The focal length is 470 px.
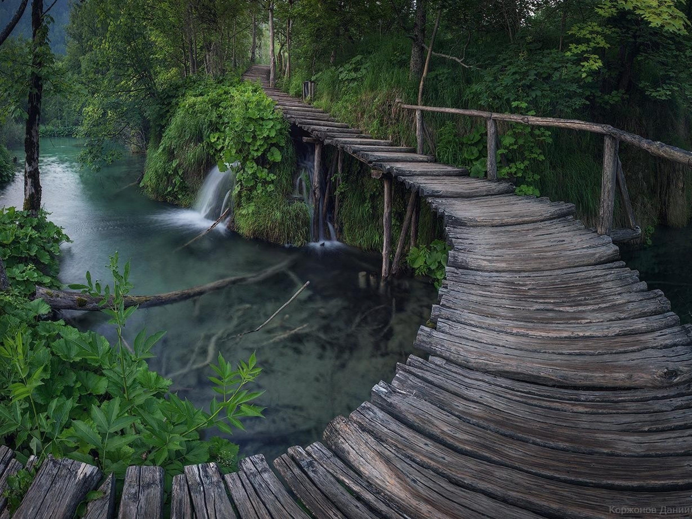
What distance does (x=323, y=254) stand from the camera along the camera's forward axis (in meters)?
10.1

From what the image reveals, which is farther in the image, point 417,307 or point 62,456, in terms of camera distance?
point 417,307

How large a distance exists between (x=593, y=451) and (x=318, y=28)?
14.0 metres

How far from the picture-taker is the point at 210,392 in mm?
5832

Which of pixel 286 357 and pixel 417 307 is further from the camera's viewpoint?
pixel 417 307

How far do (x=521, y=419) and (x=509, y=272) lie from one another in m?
2.02

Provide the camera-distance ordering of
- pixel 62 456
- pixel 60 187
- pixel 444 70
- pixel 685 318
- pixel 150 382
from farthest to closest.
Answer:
pixel 60 187 > pixel 444 70 > pixel 685 318 > pixel 150 382 > pixel 62 456

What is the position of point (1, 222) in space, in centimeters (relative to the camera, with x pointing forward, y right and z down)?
(714, -523, -56)

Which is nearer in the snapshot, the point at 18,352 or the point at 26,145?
the point at 18,352

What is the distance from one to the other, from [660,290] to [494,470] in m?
2.29

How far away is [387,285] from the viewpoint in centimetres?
873

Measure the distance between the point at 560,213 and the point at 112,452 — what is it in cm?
539

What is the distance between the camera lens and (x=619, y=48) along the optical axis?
962cm

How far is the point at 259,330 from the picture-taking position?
721cm

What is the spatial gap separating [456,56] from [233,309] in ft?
23.7

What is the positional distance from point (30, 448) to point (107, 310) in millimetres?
1377

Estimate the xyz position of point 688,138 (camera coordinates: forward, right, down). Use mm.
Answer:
(11211, 8170, -2887)

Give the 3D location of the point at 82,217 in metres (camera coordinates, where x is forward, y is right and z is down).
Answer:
(12.90, -7.25, -1.15)

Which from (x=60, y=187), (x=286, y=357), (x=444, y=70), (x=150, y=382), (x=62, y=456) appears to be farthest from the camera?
(x=60, y=187)

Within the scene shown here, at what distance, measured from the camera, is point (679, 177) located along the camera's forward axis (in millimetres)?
10688

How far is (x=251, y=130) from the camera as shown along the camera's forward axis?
11.0m

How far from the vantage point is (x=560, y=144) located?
9.03 meters

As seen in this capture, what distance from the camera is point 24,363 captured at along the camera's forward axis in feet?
9.52
